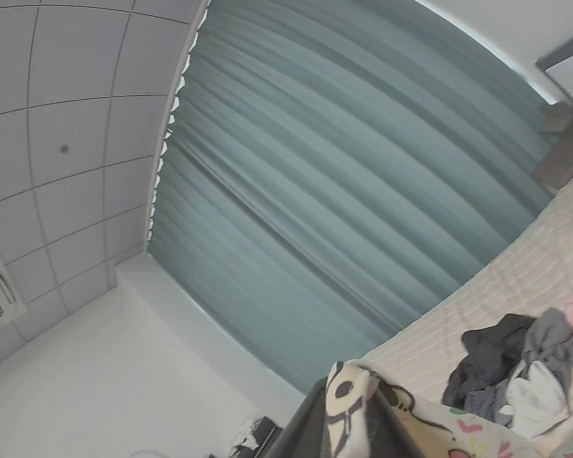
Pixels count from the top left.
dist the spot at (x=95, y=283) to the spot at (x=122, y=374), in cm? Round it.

108

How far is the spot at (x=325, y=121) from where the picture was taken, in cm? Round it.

151

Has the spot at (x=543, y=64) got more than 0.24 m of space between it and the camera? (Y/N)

Y

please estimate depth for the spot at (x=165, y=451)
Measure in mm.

2024

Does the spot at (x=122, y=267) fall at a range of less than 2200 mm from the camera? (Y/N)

N

